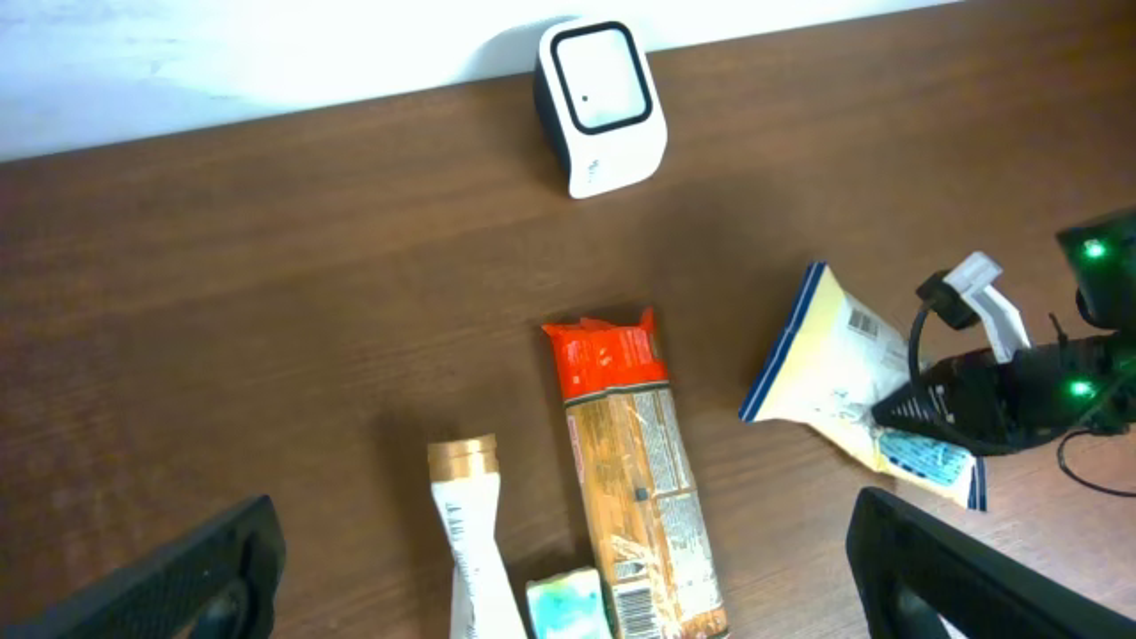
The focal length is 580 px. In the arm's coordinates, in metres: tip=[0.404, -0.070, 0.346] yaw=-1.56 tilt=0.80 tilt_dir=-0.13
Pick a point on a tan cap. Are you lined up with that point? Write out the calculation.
Tan cap: at (464, 458)
Going straight down, the gripper lands at: (500, 519)
Gap right in the picture ≈ -0.029 m
Gap up in the picture ≈ 0.038 m
Picture right, in the arm's axes = (cos(yaw), sin(yaw)) = (cos(-1.56), sin(-1.56)) = (0.011, -1.000)
Picture up, in the arm's axes = (-sin(yaw), cos(yaw)) = (1.000, 0.011)
Move = gap right × picture right + gap up × picture up = -0.029 × (0.011, -1.000) + 0.038 × (1.000, 0.011) = (0.038, 0.029) m
New position = tip + move = (0.404, -0.070) + (0.038, 0.029) = (0.442, -0.041) m
Distance to move = √(0.038² + 0.029²) = 0.048 m
Lined up (within 0.02 m)? 0.048 ≥ 0.02, so no
